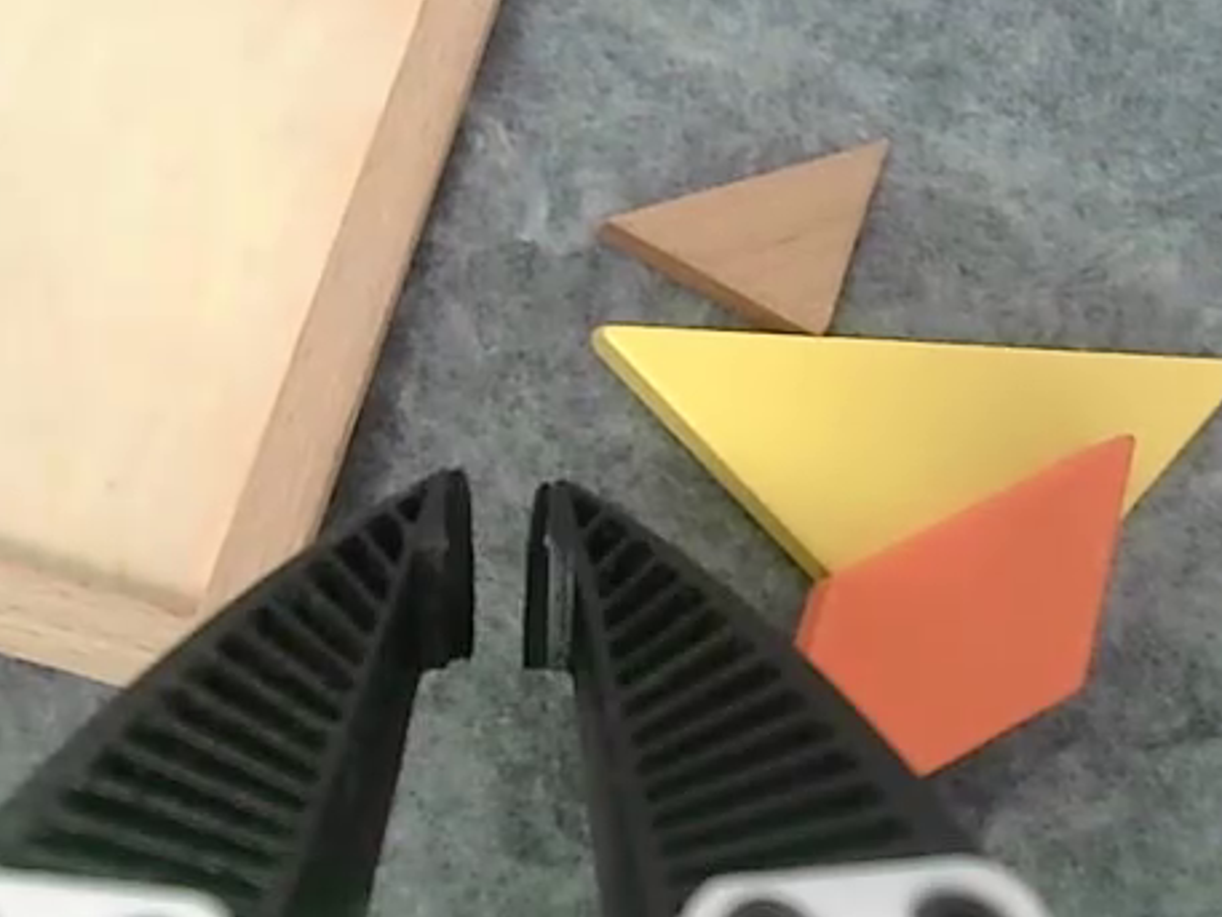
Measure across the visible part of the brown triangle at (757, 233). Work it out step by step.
Real span ≈ 2.2 cm
Opposite edges: (742, 181), (785, 330)
Span in the image = √((785 - 742)² + (330 - 181)²) = 155 px
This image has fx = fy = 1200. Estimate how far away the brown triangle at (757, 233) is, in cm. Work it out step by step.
Depth = focal length × real span / span in the image = 1200 × 2.2 / 155 = 17.0 cm
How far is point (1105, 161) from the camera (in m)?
0.19
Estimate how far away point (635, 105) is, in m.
0.18
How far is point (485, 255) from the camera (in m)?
0.17
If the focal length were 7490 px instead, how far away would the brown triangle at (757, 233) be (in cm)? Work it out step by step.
Depth = focal length × real span / span in the image = 7490 × 2.2 / 155 = 106.3 cm
